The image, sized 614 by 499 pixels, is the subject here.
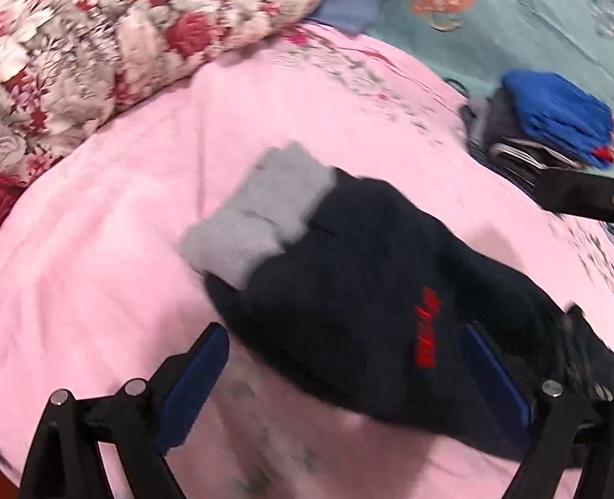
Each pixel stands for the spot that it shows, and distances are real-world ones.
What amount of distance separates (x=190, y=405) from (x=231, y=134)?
0.235 meters

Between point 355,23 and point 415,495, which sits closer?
point 415,495

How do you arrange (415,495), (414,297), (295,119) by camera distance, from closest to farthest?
1. (415,495)
2. (414,297)
3. (295,119)

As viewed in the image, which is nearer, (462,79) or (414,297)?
(414,297)

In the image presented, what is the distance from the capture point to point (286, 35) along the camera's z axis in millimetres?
451

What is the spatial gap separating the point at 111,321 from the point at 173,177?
4.35 inches

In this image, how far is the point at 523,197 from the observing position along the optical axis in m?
0.416

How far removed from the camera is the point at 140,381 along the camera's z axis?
74 mm

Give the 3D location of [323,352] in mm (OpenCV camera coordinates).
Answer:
(7, 45, 129)

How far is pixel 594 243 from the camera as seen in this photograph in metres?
0.469

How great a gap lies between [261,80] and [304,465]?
1.246 feet

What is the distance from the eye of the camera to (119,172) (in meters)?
0.183

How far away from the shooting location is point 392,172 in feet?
1.015

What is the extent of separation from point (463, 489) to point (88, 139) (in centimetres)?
36.4

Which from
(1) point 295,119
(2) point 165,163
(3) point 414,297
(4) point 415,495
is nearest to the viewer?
(4) point 415,495

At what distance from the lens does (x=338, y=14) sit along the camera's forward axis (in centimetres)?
49.0

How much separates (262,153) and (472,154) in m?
0.349

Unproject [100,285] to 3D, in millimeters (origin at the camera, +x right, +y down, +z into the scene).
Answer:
(-111, 19, 136)

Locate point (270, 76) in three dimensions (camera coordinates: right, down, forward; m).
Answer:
(-0.053, -0.222, 0.348)

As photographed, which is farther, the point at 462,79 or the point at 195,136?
the point at 462,79

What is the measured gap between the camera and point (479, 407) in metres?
0.143

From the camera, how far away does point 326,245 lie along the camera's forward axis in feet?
0.507

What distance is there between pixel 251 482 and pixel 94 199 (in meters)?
0.183
